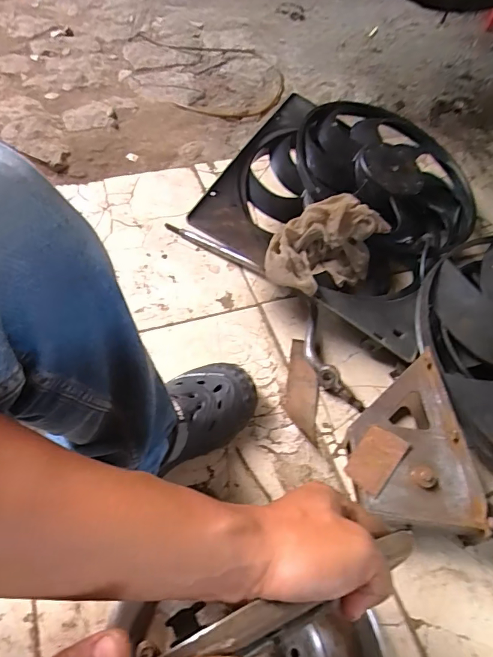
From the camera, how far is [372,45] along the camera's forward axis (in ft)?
3.773

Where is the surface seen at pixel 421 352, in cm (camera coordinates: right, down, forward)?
(24.8, 3.4, 62.6)

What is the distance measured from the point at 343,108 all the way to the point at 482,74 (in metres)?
0.554

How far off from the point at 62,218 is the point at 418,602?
0.572 m

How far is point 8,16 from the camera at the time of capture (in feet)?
3.532

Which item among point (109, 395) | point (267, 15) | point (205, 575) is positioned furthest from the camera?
point (267, 15)

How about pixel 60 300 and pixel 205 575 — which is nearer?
pixel 205 575

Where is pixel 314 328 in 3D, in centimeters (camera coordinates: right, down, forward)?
(11.3, 0.0, 73.0)

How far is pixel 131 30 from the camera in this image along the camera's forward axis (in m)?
1.180

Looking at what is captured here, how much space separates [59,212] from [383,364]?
1.862 ft

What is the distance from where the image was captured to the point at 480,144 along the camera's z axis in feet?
3.259

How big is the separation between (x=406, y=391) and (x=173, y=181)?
0.608 m

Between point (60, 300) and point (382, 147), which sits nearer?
point (60, 300)

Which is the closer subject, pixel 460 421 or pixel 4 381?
pixel 4 381

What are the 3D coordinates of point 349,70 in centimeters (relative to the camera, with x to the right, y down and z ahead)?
(25.4, -63.7, 108.3)

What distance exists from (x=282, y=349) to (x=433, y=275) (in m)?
0.260

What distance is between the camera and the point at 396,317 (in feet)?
2.347

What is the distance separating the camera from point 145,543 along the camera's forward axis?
0.217 metres

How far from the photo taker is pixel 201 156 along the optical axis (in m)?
0.920

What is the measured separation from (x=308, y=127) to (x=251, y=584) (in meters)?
0.759

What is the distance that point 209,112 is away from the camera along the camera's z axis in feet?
3.362

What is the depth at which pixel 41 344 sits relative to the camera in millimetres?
263

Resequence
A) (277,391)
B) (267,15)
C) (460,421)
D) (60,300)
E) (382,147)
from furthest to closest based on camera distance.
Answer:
(267,15) → (382,147) → (277,391) → (460,421) → (60,300)
